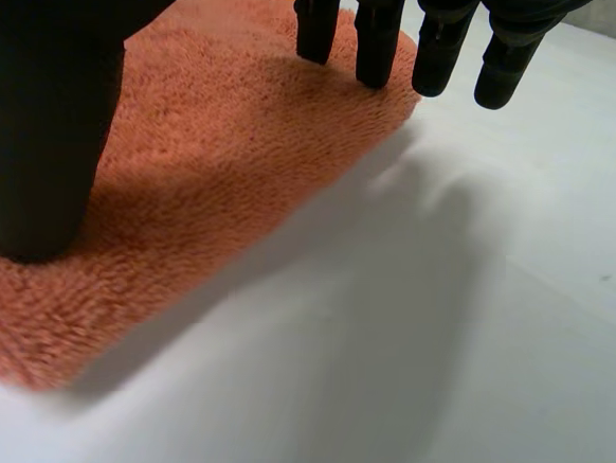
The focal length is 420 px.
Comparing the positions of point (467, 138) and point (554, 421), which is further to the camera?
point (467, 138)

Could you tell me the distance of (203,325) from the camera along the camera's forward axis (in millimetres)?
124

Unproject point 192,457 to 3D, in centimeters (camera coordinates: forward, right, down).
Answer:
(9.8, -2.8, 5.4)

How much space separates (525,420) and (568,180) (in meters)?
0.15

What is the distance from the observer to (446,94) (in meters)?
0.28

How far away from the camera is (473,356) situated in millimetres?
125

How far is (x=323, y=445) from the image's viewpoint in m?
0.10

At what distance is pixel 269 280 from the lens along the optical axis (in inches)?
5.50

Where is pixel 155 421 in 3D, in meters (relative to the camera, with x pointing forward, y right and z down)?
(0.103, -0.038, 0.048)

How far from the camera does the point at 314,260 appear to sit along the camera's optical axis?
0.15 metres

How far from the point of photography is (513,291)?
0.487 ft

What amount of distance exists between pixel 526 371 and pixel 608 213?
0.12 metres

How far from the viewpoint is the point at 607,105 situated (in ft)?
1.04

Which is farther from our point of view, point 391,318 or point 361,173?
point 361,173

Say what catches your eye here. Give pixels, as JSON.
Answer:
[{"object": "cloth", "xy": [207, 143]}]

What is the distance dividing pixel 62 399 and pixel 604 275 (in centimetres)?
18.8

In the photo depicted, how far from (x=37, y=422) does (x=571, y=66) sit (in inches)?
18.28

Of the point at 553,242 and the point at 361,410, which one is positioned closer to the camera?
the point at 361,410
